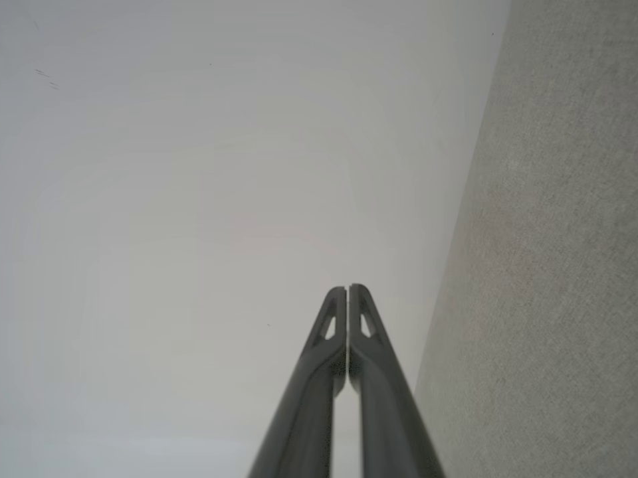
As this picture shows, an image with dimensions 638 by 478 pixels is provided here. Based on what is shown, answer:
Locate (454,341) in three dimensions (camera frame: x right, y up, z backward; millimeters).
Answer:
(156, -119, -368)

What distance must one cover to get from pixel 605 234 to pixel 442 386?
0.32 meters

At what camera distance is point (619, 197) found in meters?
0.15

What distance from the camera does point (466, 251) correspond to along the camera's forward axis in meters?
0.34

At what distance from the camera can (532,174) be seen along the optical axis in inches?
8.69

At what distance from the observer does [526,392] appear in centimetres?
21.8

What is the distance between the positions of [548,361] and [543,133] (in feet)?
0.49

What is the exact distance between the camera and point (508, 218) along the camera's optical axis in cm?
25.1

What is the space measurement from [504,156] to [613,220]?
129 mm

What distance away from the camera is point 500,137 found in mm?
276

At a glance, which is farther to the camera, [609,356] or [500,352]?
[500,352]

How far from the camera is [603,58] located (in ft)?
0.52

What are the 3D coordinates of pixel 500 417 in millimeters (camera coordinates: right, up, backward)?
(147, -145, -252)

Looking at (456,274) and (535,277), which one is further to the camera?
(456,274)

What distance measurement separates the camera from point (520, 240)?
0.23 m

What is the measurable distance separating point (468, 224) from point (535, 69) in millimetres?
159

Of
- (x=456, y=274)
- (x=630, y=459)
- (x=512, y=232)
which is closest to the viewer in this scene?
(x=630, y=459)

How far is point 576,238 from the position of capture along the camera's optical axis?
6.91 inches

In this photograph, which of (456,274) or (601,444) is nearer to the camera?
(601,444)

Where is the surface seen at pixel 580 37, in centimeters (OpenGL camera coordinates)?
(15.4, 11.9, -17.6)

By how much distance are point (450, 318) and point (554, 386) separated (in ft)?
0.65

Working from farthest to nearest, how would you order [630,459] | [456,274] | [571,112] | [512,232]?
1. [456,274]
2. [512,232]
3. [571,112]
4. [630,459]

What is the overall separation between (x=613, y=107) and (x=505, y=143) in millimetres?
115
